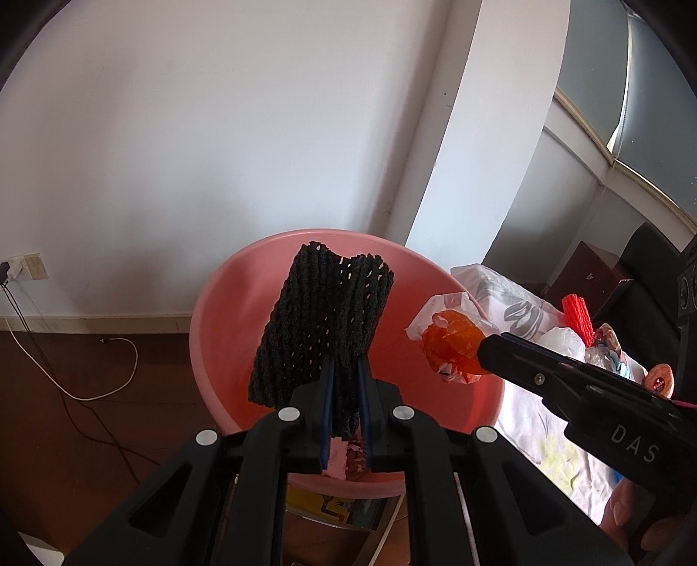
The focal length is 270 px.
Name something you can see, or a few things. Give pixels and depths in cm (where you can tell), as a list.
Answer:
- black foam net sleeve (322, 331)
- pink basin (226, 305): 18.5 cm

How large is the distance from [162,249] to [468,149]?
2.296 feet

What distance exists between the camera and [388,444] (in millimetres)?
71

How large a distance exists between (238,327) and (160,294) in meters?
0.56

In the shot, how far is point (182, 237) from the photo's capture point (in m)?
0.52

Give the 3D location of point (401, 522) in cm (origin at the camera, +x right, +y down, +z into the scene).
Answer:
(12.8, 52.8, 45.3)

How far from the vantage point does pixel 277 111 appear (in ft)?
1.32

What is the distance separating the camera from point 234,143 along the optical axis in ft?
1.38

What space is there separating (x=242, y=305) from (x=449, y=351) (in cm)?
16.3

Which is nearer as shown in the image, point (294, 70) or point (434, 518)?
point (434, 518)

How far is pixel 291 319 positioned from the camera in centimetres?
13.2

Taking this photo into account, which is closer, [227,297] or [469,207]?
[227,297]

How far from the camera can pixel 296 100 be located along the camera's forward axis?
0.40 metres

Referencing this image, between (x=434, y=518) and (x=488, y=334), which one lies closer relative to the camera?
(x=434, y=518)

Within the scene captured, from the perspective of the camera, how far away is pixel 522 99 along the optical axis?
358 mm

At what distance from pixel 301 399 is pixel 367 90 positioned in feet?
1.78

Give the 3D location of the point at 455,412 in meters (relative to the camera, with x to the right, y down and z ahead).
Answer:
(0.085, 0.090, 0.183)

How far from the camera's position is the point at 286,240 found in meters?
0.23
